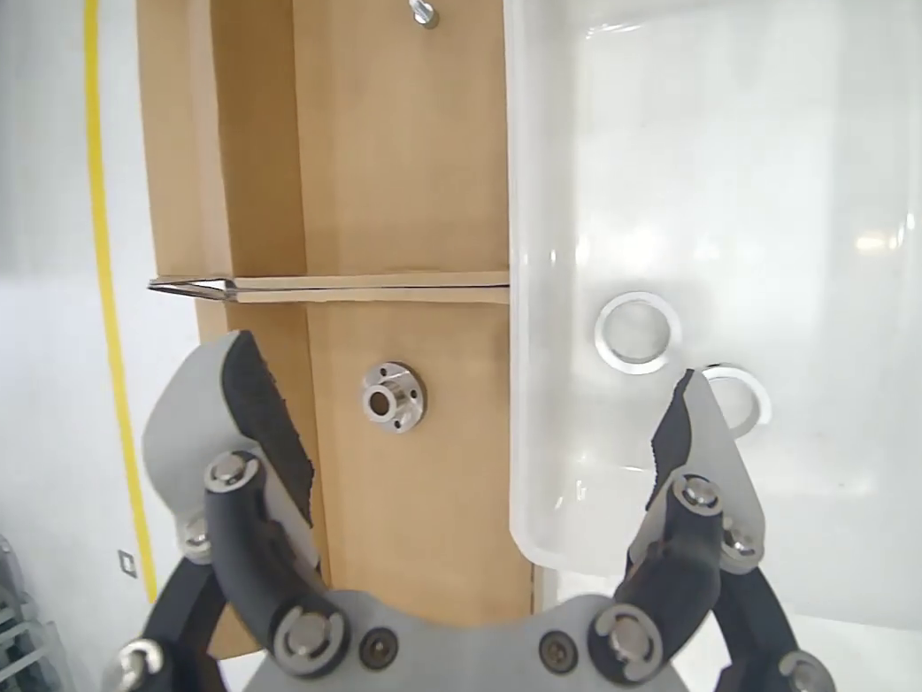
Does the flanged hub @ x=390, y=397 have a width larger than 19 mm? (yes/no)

yes

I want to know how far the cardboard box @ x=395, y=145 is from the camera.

~300 mm

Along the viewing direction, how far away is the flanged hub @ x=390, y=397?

~308 mm

